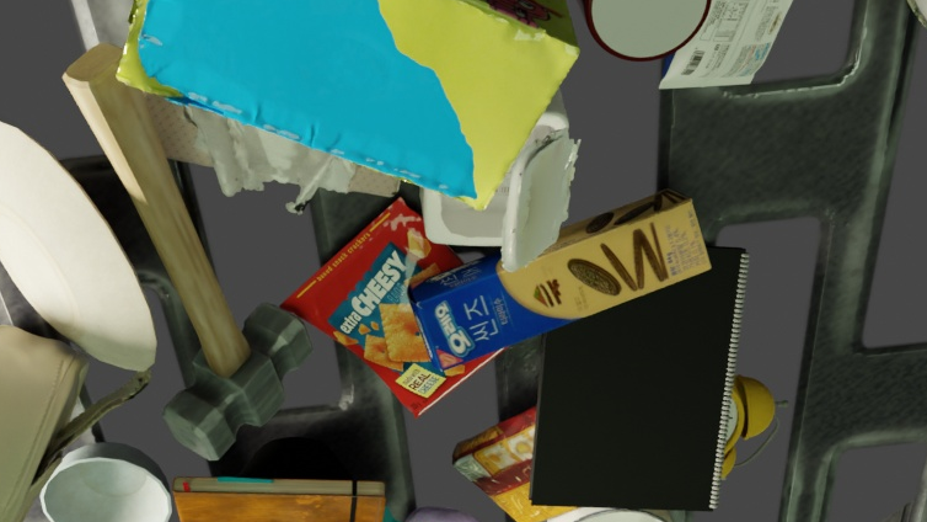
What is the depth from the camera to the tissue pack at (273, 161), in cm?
73.5
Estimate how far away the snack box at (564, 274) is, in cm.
79.5
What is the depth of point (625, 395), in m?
0.85
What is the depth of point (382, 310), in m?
0.83
